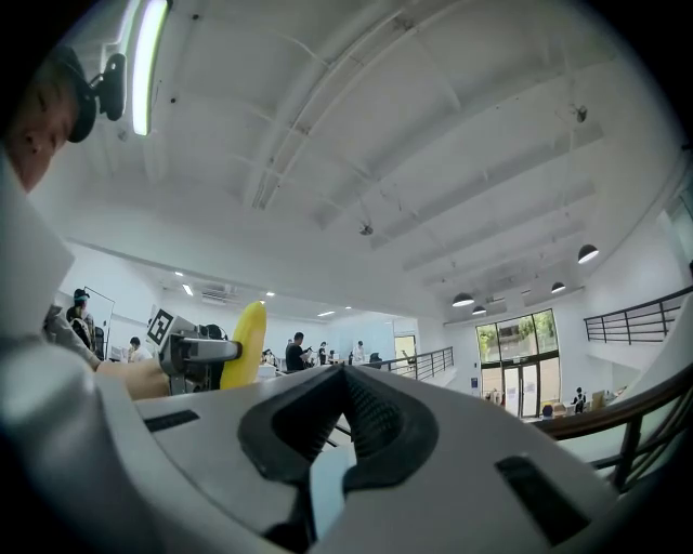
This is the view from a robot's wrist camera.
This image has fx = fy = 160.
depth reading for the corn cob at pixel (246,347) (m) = 0.20
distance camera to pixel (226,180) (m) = 1.87
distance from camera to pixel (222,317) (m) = 5.42
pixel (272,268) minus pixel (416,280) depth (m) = -2.70
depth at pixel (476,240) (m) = 3.24
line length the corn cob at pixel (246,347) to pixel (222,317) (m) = 7.14
